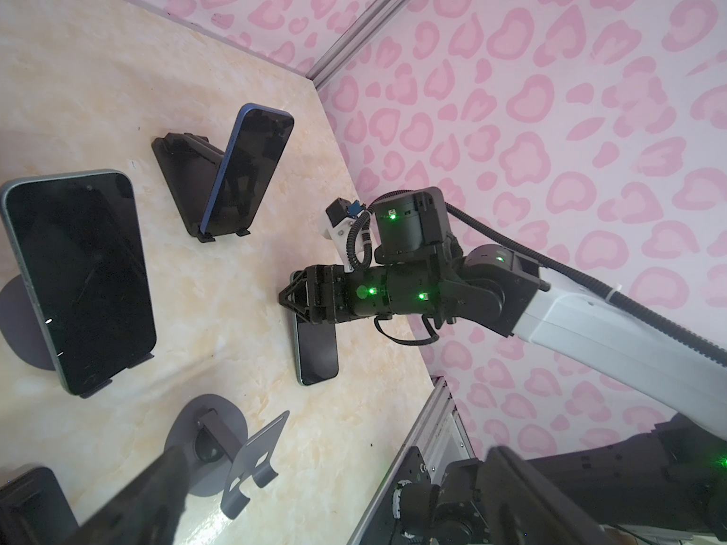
Q1. depth relative to the camera, the phone seen at column 69, row 217 vs the small grey stand seen at column 204, row 427: farther or closer?
A1. Closer

Q2. In this image, should the gripper shift left or right to narrow the gap between itself and the phone seen at column 69, row 217?
A2. Left

Q3. Does the small grey stand seen at column 204, row 427 have to be pushed rightward to align with the gripper, assuming the gripper remains in place?
A3. Yes

